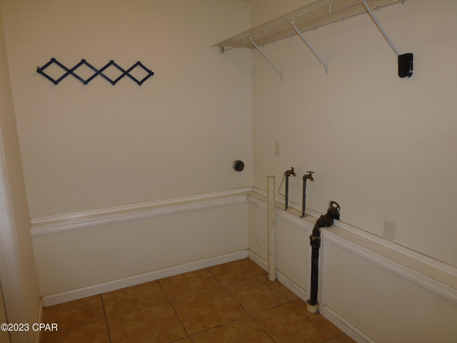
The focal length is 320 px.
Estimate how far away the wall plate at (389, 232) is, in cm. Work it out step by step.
Edges: (390, 221), (388, 240)
Physical size ≈ 10.4 cm
Size in pixels = √((390 - 388)² + (240 - 221)²) = 19 px
Depth = focal length × physical size / size in pixels = 320 × 10.4 / 19 = 175.2 cm
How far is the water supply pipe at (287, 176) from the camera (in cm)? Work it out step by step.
Edges: (286, 170), (287, 209)
Physical size ≈ 28.9 cm
Size in pixels = √((287 - 286)² + (209 - 170)²) = 39 px
Depth = focal length × physical size / size in pixels = 320 × 28.9 / 39 = 237.1 cm
